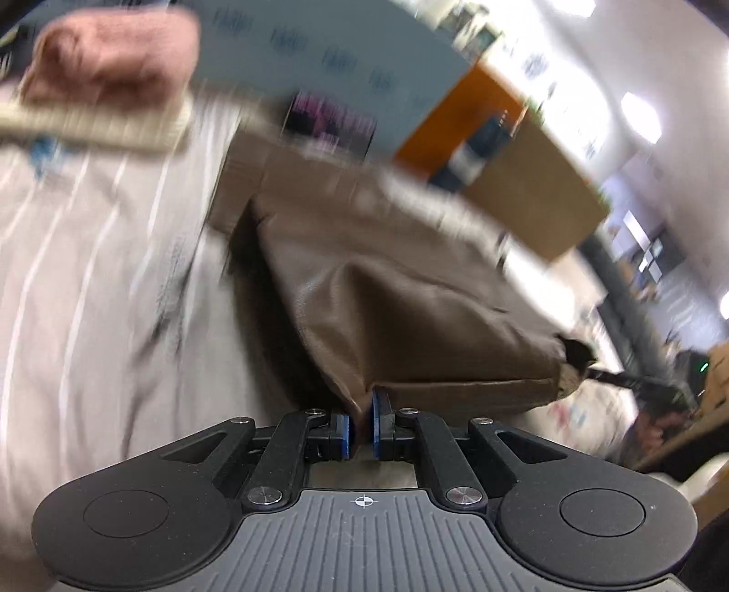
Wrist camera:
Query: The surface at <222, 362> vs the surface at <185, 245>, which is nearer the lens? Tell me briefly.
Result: The surface at <222, 362>, it seems.
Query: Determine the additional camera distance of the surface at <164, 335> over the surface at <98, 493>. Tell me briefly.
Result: About 14.4cm further away.
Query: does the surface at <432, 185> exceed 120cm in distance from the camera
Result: no
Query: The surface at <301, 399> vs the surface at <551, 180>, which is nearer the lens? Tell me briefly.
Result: It's the surface at <301, 399>.
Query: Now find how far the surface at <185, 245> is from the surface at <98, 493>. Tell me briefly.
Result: Somewhere around 23.0cm.
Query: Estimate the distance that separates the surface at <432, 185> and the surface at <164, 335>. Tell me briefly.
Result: My estimate is 60.8cm.
